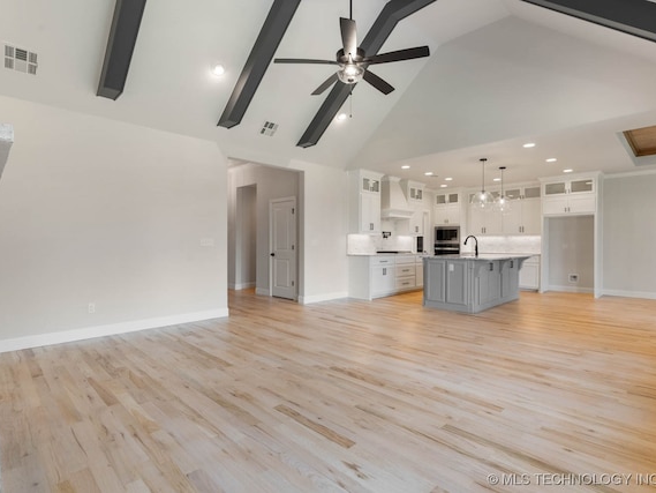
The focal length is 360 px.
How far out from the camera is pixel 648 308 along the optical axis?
6434 mm

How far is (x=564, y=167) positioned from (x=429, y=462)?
294 inches

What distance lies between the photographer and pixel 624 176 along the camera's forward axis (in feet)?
25.8

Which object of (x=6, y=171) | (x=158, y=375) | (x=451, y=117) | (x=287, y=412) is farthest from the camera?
(x=451, y=117)

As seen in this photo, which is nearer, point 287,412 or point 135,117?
point 287,412

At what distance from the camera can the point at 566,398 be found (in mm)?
2726

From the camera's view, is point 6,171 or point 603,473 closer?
point 603,473

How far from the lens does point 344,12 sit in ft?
15.4

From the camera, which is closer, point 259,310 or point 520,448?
point 520,448

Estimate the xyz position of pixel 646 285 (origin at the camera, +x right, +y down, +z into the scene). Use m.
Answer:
(6.80, 0.84, 7.69)

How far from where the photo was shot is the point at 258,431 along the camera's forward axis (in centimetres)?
227

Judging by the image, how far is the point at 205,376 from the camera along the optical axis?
3187 millimetres

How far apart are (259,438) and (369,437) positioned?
67 centimetres

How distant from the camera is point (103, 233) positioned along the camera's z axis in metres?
4.59

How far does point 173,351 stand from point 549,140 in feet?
19.3

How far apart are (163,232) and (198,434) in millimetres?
3564

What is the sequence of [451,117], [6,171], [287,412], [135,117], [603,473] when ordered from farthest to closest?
[451,117], [135,117], [6,171], [287,412], [603,473]

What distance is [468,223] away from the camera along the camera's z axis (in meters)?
9.94

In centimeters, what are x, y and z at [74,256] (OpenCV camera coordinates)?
(-310, 13, 438)

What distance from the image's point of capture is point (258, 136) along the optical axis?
5.93 metres

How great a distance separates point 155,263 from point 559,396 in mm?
4879

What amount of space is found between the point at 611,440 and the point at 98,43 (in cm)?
563

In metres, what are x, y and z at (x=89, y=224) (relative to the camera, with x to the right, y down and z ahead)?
(-2.99, -0.27, 4.49)
